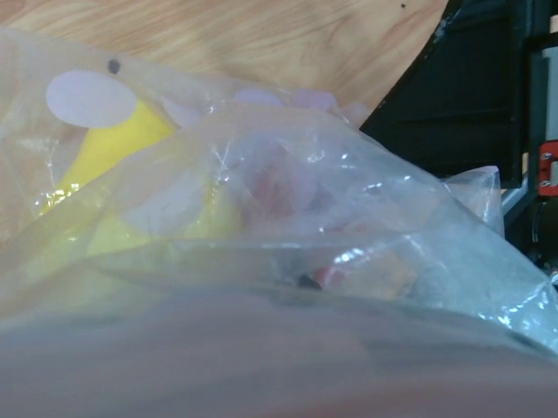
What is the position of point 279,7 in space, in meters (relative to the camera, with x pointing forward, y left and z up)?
(0.229, -0.001, 0.129)

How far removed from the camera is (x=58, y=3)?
18.3cm

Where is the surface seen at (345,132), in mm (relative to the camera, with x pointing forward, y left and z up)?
(178, -33, 38)

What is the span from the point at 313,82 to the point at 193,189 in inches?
4.39

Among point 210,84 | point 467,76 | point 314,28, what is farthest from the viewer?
point 314,28

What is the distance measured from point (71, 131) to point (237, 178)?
0.086 m

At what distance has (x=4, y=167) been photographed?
174mm

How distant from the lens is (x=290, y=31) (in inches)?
9.10

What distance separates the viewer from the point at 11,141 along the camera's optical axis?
174 mm

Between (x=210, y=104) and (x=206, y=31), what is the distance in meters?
0.044

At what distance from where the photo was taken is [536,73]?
0.104m

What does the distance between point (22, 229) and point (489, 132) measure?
0.683ft

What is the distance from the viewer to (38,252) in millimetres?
170

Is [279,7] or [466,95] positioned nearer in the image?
[466,95]

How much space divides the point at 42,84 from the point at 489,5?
0.194m

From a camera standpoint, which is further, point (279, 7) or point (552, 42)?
point (279, 7)

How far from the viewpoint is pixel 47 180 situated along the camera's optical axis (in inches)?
7.02

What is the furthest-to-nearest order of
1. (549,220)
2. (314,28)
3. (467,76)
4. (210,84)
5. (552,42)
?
(549,220), (314,28), (210,84), (467,76), (552,42)

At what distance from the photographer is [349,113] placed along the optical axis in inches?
9.69

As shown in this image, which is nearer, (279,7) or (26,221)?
(26,221)

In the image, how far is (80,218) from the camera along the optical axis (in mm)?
176

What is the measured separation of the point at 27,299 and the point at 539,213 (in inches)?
14.06

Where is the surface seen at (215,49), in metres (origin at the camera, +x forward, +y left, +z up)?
(0.213, 0.038, 0.094)
